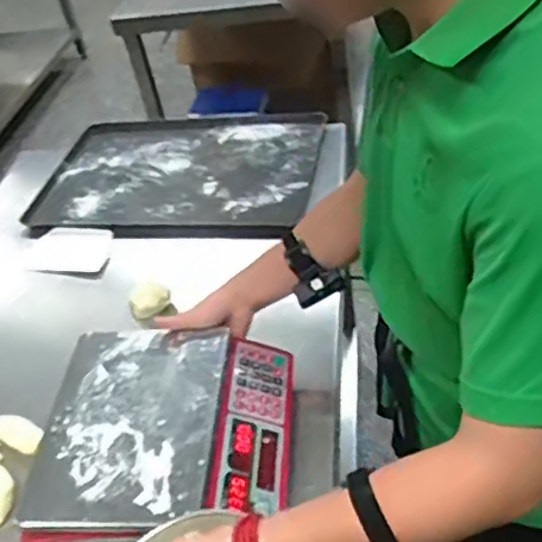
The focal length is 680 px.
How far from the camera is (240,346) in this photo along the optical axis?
946mm

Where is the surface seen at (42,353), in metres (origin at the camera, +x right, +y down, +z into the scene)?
(-0.410, 0.148, 1.217)

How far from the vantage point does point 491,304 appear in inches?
21.52

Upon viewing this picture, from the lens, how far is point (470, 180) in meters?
0.541

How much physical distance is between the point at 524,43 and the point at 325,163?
0.902m

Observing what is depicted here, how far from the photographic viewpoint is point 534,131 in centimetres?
48.6

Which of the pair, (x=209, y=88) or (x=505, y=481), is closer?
(x=505, y=481)

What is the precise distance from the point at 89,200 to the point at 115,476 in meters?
0.721

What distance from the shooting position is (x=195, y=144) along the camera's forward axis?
1449mm

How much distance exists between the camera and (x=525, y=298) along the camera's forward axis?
541mm

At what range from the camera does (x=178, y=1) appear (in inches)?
86.40

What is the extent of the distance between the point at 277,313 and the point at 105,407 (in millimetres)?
460

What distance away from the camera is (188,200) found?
1.324m

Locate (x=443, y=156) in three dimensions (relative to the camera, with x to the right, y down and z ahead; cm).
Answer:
(14.5, -9.6, 56.9)

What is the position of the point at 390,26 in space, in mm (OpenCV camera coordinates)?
(109, -223, 616)

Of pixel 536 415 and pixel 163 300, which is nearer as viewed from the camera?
pixel 536 415

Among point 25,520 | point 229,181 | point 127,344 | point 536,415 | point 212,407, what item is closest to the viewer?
point 536,415

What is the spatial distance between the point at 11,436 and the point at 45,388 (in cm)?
16.8

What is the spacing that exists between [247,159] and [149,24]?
100.8cm

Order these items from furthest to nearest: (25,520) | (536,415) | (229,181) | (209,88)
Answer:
(209,88), (229,181), (25,520), (536,415)

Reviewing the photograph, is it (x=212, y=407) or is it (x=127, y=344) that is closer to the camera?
(x=212, y=407)

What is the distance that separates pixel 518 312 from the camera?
0.547m

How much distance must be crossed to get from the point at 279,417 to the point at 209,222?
49.4 centimetres
